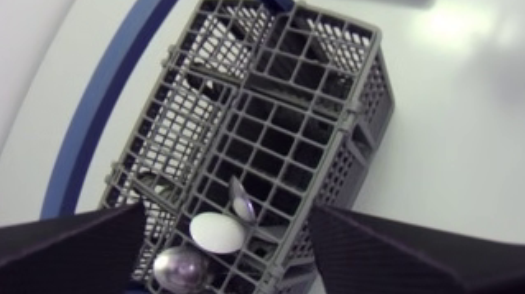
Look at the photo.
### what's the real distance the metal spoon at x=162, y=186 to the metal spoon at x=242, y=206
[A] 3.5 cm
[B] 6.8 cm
[B]

